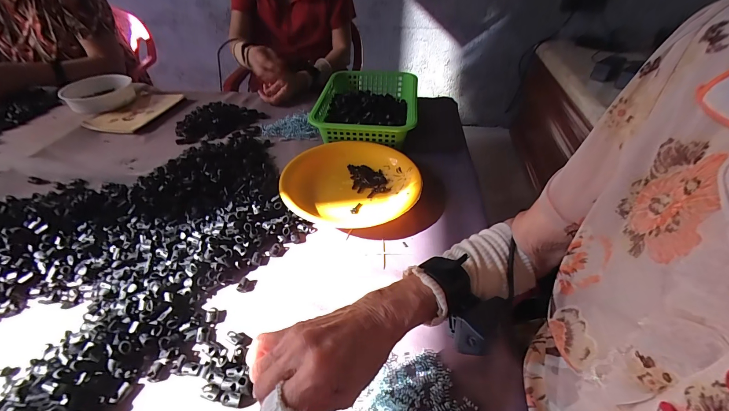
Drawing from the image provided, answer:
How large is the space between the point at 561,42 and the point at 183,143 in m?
1.512

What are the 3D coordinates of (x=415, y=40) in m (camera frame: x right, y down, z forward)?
(0.260, -0.842, 1.571)

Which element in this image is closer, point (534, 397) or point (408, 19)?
point (534, 397)

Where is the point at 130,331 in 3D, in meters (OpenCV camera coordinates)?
(-0.271, 0.146, 0.357)

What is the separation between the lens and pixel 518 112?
1534mm

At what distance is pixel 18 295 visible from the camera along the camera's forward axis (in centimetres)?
41.8

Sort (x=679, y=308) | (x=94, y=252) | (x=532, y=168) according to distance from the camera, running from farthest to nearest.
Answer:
(x=532, y=168), (x=94, y=252), (x=679, y=308)

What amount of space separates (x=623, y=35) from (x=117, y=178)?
5.662 feet

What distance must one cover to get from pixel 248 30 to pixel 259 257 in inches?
34.48

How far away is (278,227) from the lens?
486mm

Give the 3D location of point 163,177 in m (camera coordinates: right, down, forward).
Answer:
(-0.355, -0.050, 0.543)

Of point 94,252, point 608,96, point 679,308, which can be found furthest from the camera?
point 608,96

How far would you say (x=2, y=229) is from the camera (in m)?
0.453

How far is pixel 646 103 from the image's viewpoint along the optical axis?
20.3 cm

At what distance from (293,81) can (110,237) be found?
572 mm

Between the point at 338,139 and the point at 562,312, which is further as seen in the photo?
the point at 338,139

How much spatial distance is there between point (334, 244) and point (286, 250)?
7.5 centimetres

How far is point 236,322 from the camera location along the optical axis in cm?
39.7

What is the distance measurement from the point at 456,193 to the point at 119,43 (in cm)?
126.4

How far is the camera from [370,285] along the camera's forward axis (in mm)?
439

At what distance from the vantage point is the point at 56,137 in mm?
690

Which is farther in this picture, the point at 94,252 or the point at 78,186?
the point at 78,186

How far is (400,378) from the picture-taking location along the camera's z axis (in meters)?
0.339
